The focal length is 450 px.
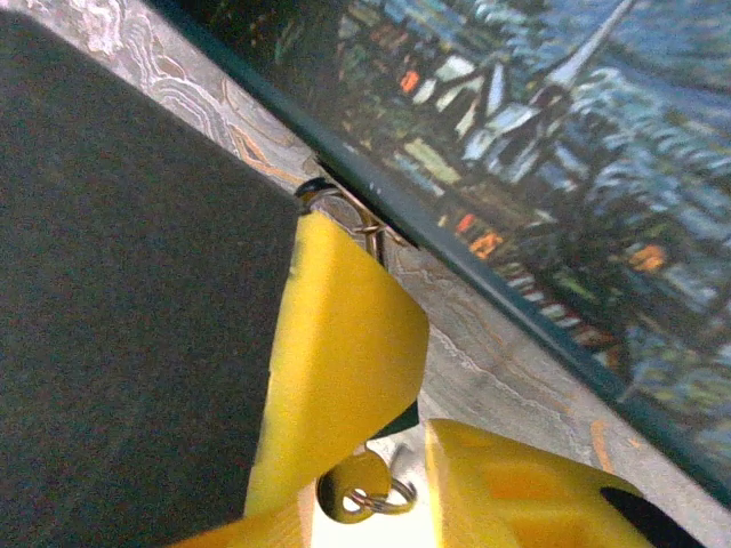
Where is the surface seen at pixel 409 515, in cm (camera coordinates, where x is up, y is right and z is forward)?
(-6.8, 1.2, 12.5)

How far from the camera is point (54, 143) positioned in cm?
3.9

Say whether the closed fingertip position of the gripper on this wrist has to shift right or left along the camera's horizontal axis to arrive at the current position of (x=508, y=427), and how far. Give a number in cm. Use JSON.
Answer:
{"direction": "right", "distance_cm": 3.7}

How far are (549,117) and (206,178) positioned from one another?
1.64 inches

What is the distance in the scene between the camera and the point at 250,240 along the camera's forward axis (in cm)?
4.6

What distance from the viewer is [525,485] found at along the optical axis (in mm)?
73

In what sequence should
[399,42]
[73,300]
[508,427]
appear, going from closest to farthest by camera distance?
1. [73,300]
2. [399,42]
3. [508,427]

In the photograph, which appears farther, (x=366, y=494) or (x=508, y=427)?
(x=508, y=427)

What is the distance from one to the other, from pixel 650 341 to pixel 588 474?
0.093ft

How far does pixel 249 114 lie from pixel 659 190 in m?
0.136

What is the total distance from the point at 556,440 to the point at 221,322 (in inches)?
4.10

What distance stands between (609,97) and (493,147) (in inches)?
0.59

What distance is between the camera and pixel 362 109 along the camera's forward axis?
6.1cm

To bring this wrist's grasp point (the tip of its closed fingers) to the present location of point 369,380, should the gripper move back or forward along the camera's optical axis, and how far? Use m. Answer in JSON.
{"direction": "back", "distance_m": 0.032}

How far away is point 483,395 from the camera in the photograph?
124 mm

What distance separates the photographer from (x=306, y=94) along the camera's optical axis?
0.209ft

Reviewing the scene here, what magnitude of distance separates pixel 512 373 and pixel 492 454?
0.168 feet

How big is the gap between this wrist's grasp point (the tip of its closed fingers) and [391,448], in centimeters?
3.9

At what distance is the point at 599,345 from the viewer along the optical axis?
0.172ft

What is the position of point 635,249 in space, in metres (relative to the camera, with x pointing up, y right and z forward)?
(0.003, 0.032, 0.053)

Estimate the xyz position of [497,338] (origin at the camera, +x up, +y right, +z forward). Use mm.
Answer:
(-18, 36, 124)

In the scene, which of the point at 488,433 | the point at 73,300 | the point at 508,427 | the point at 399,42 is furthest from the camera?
the point at 508,427

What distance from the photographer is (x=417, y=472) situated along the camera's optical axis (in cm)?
12.6

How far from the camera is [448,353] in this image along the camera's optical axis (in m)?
0.128

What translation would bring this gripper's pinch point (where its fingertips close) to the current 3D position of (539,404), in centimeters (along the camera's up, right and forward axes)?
(0.0, 4.5, 2.6)

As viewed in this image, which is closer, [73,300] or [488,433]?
[73,300]
